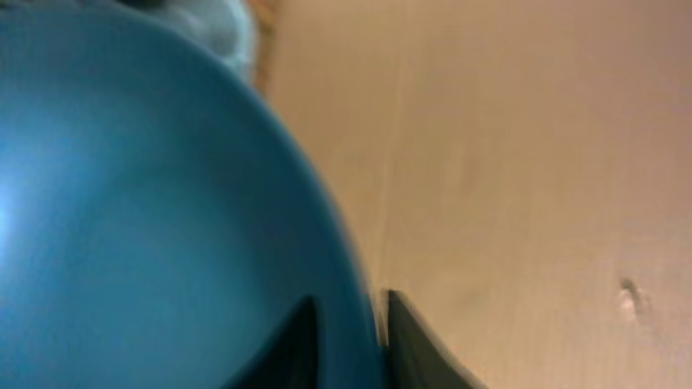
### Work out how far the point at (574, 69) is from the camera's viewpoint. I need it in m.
0.269 m

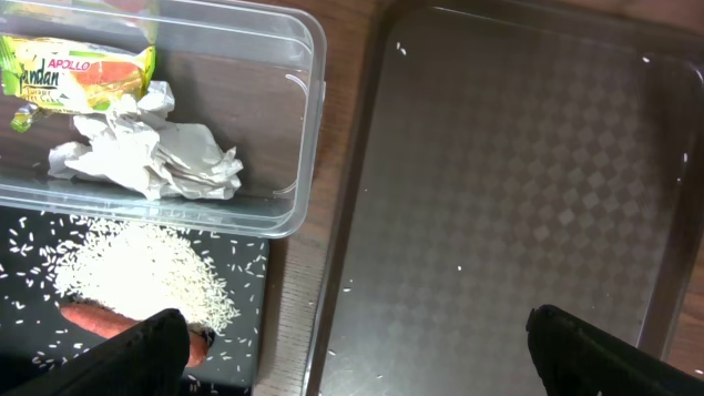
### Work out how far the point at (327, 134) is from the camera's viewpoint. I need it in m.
0.305 m

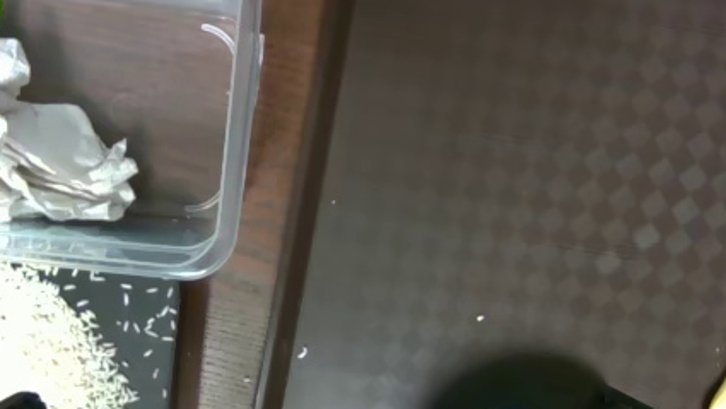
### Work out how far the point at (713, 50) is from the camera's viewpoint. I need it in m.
0.318 m

